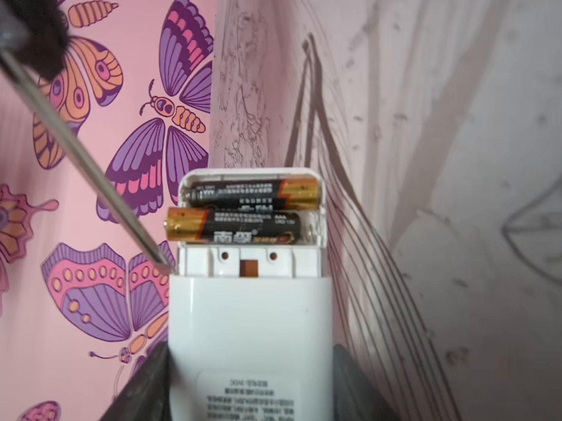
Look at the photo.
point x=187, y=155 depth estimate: 42.2 centimeters
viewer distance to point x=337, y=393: 8.8 centimeters
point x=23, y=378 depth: 30.4 centimeters
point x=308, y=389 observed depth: 8.3 centimeters
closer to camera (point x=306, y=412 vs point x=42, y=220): Point x=306, y=412
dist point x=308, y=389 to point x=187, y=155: 39.9 centimeters
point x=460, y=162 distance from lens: 7.4 centimeters
